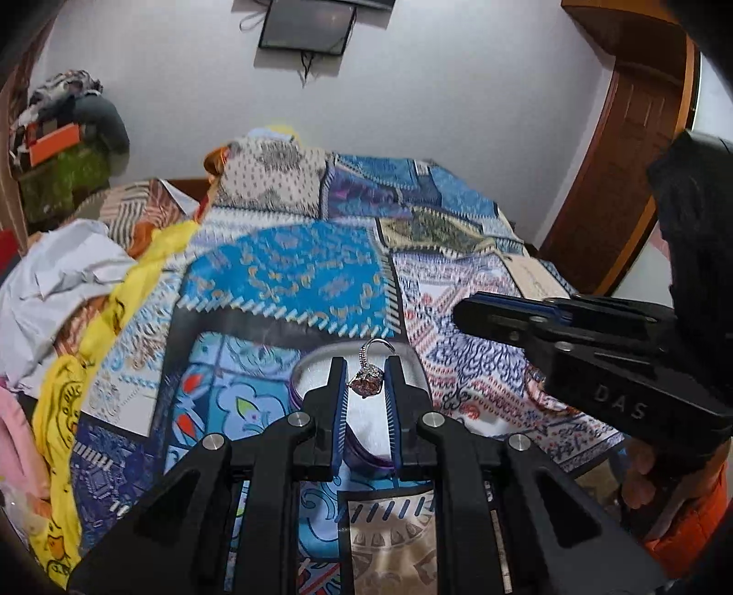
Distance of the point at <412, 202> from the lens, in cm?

68.4

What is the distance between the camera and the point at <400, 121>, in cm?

129.3

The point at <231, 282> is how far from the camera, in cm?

24.4

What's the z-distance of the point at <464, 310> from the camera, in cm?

13.8

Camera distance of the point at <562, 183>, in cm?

175.1

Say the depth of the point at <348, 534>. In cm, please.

12.4

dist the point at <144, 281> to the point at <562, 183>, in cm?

252.8

